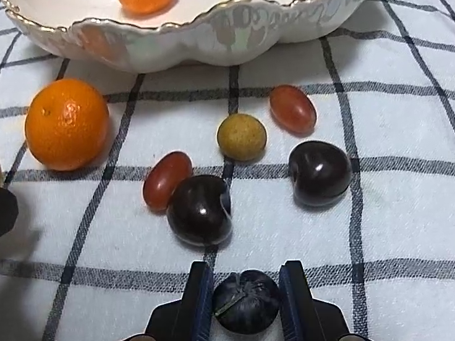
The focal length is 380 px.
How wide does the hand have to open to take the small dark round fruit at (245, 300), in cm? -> 2cm
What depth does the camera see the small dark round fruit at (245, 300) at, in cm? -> 12cm
